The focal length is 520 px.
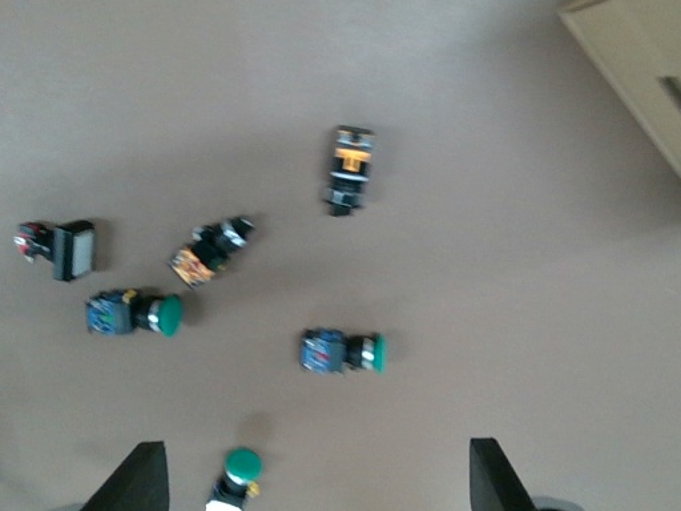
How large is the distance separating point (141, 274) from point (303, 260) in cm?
15.4

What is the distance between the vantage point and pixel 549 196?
1.542 feet

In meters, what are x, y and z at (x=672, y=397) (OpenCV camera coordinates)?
(0.355, 0.151, 0.535)

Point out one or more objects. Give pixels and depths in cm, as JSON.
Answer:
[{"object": "green push buttons", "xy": [343, 351], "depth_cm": 49.0}]

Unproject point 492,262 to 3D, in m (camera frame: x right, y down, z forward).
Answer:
(0.146, 0.007, 0.489)

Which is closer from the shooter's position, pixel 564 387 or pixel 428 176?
pixel 428 176

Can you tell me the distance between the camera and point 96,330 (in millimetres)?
479

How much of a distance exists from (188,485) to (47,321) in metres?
0.23

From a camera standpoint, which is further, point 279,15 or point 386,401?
point 386,401

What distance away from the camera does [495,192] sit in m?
0.47

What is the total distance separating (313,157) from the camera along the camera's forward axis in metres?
0.46

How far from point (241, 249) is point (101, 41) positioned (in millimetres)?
208

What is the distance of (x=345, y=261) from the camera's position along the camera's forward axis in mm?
487

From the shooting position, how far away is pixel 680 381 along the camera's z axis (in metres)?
0.53

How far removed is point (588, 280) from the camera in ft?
1.62

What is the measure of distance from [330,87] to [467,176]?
0.14 meters

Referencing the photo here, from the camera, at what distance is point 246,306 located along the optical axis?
1.644 ft

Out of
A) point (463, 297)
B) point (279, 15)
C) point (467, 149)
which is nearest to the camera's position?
point (279, 15)
